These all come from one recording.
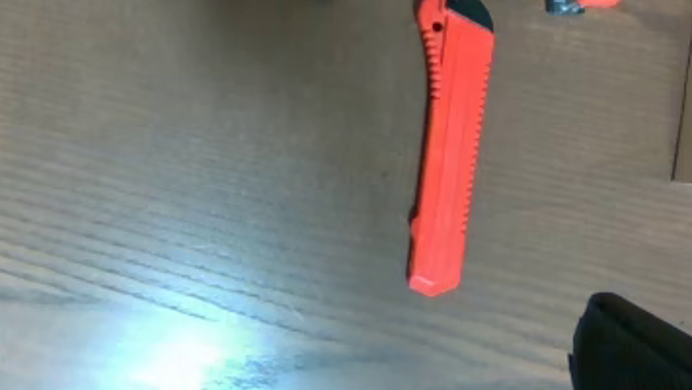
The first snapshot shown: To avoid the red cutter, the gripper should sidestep left.
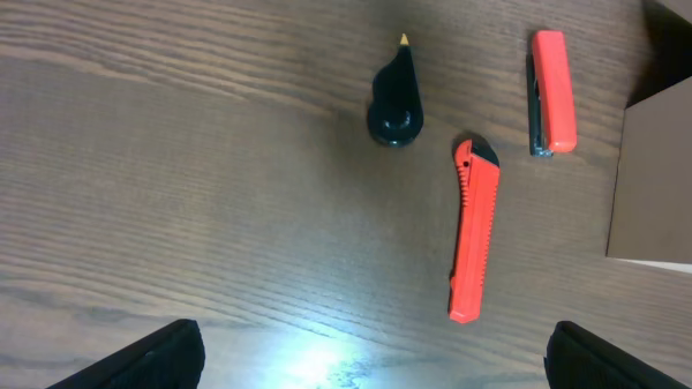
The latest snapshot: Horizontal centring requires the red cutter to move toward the left.
